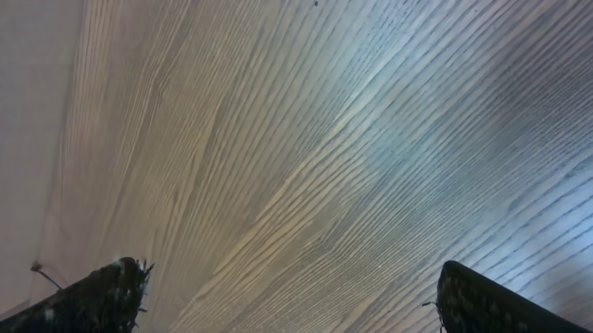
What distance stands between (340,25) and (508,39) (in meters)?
0.134

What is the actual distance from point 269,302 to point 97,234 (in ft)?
1.274

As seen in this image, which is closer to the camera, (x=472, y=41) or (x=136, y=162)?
(x=472, y=41)

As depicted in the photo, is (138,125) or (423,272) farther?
(138,125)

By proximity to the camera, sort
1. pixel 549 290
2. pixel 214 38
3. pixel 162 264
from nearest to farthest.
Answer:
1. pixel 549 290
2. pixel 214 38
3. pixel 162 264

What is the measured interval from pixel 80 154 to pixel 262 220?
0.379m

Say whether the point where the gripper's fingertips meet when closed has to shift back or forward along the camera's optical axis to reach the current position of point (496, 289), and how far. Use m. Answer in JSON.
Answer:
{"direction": "back", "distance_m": 0.021}

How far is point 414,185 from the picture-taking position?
0.953 ft

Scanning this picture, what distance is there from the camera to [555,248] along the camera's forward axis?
0.255 m

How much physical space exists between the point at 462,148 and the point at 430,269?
0.432 ft

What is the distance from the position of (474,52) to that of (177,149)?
1.188 feet

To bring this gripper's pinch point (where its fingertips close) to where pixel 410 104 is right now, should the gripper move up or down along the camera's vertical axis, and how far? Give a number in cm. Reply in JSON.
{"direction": "up", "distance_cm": 9.0}

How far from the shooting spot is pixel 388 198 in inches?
12.03

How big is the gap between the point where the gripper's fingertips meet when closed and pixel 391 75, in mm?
228

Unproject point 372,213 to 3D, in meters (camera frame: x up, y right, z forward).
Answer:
(-0.051, 0.083, 0.319)

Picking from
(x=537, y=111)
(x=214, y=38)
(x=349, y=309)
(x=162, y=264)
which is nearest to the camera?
(x=537, y=111)

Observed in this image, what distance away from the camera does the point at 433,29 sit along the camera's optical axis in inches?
9.68

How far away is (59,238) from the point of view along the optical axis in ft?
2.180

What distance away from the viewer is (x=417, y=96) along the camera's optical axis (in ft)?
0.872

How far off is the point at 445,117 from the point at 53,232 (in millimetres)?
815

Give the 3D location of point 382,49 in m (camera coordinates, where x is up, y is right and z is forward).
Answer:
(0.103, 0.079, 0.267)

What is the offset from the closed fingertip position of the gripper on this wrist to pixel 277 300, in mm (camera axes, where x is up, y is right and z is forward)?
(-155, -23, 326)

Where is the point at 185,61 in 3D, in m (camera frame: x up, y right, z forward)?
(0.127, -0.132, 0.366)

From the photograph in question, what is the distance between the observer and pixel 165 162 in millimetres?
437

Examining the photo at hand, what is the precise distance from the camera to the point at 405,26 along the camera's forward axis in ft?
0.832

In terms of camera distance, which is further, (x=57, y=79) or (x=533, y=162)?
(x=57, y=79)

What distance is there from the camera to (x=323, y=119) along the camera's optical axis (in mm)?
311
